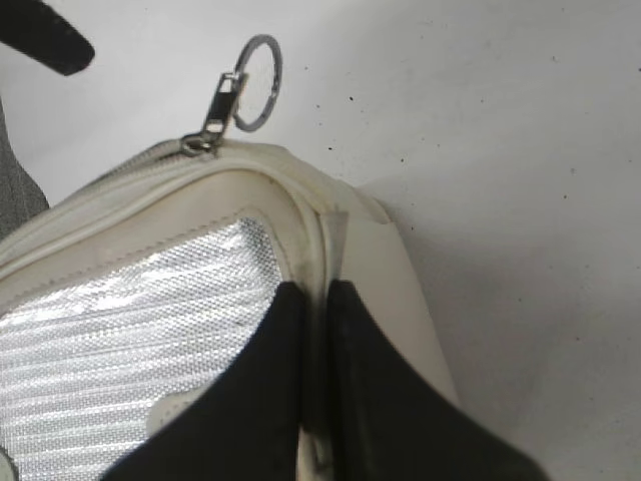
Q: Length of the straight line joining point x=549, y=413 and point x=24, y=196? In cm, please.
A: 33.3
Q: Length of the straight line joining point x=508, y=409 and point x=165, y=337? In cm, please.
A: 16.2
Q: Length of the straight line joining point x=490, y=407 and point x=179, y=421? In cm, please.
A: 19.2
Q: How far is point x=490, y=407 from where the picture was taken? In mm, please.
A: 225
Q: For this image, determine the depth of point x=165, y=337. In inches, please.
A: 5.3
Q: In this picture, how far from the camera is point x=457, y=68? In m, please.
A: 0.236
